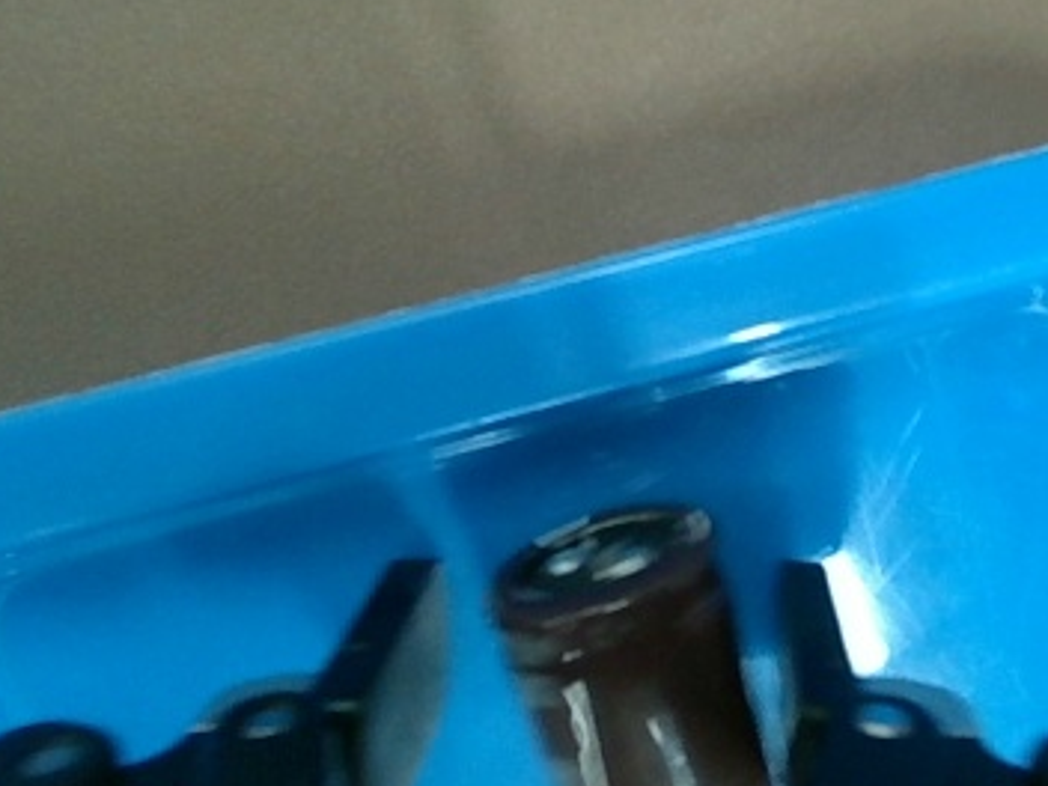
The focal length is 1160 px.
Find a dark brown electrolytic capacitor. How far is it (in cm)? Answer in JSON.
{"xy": [632, 677], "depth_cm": 12.6}
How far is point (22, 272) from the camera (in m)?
0.147
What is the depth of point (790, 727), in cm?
13.5
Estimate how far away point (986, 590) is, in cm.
16.5
